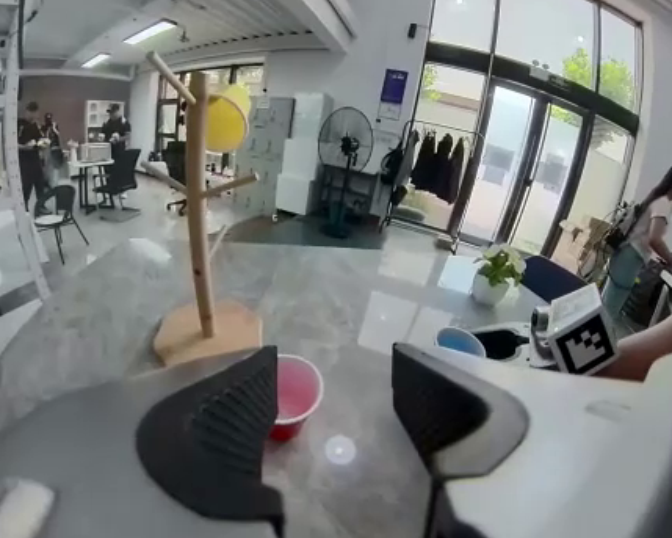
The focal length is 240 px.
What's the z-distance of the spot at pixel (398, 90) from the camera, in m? Roughly 2.517 m from the viewpoint.
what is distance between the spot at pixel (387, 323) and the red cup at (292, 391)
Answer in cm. Roughly 22.9 cm in a straight line.
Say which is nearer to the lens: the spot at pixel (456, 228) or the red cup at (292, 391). The red cup at (292, 391) is the nearer one.
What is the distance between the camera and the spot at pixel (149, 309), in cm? About 34.0 cm from the camera.
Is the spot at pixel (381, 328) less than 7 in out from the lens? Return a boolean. False
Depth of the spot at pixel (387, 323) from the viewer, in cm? Close to 43.7 cm.
